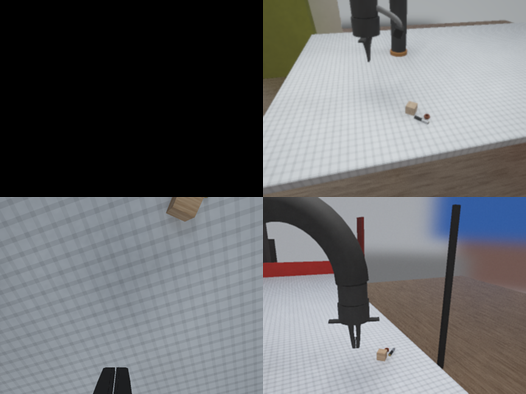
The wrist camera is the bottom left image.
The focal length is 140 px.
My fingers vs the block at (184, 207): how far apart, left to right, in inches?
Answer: Right by 2.8 in.
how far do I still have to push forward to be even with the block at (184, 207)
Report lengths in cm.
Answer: 9.8 cm.
